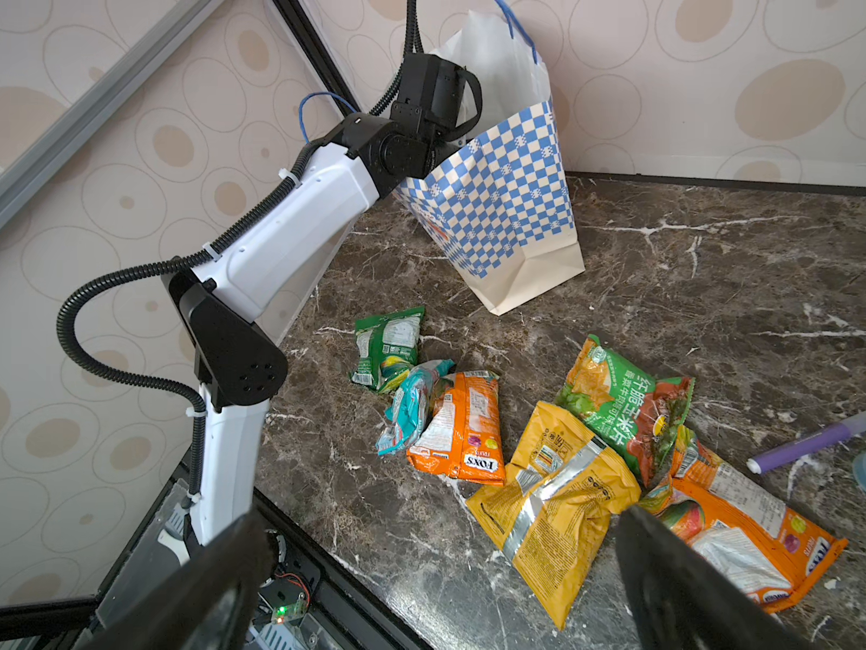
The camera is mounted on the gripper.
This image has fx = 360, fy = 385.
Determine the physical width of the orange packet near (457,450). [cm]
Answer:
Approx. 10.3 cm.
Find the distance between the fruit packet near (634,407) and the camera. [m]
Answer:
Approx. 0.428 m.
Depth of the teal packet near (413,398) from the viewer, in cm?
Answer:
Approx. 47.6 cm.
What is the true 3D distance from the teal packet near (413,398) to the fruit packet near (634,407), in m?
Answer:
Approx. 0.267 m.
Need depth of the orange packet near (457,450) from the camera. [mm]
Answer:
Approx. 473 mm.
